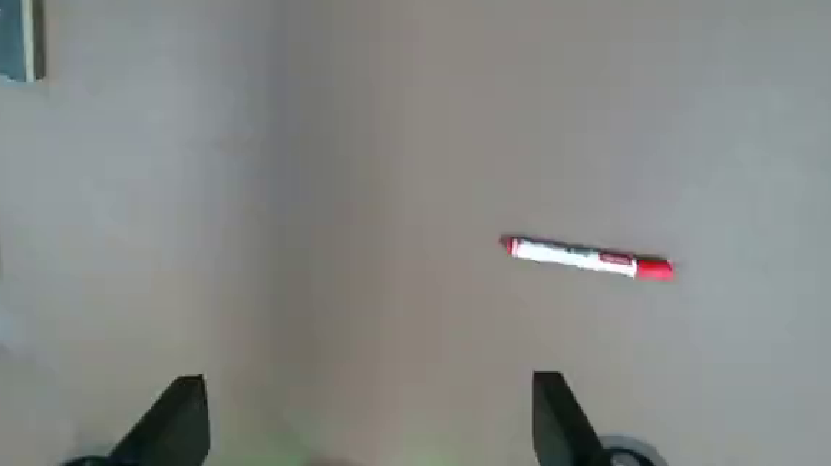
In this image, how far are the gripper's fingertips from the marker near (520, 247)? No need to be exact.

37 cm.

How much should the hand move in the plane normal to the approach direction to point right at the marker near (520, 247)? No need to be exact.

Right 11 cm, down 5 cm.

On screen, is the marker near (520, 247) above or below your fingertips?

Above.

